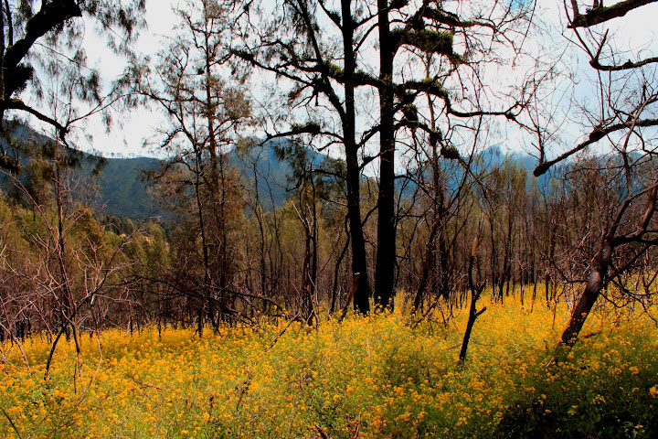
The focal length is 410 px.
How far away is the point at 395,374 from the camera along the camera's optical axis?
4934 millimetres

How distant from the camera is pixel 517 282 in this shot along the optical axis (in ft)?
99.9

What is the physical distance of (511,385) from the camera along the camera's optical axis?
4406 millimetres

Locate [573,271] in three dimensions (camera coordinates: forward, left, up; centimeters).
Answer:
(670, -400, -84)

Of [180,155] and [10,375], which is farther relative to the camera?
[180,155]

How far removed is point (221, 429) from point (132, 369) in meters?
3.00

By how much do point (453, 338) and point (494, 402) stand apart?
2.61 m

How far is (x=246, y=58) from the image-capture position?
30.2 feet

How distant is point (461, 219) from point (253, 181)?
10547mm

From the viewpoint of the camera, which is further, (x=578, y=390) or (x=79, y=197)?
(x=79, y=197)

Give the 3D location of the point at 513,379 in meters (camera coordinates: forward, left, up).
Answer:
(4.61, -2.07, -1.79)

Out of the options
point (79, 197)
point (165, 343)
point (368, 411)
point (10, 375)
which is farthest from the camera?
point (165, 343)

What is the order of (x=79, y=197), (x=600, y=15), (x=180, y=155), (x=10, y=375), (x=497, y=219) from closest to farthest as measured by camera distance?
(x=600, y=15) → (x=10, y=375) → (x=79, y=197) → (x=180, y=155) → (x=497, y=219)

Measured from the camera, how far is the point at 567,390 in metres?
4.30

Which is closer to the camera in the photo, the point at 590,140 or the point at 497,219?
the point at 590,140

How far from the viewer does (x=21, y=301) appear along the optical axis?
5.84m

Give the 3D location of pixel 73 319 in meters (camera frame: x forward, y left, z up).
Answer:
(4.53, 2.82, -1.11)

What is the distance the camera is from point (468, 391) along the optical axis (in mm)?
4516

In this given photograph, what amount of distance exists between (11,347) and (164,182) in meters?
5.98

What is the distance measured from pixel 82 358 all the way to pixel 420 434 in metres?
6.08

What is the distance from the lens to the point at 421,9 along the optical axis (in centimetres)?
693

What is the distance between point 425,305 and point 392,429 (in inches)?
235

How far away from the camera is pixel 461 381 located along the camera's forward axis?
4.79 meters
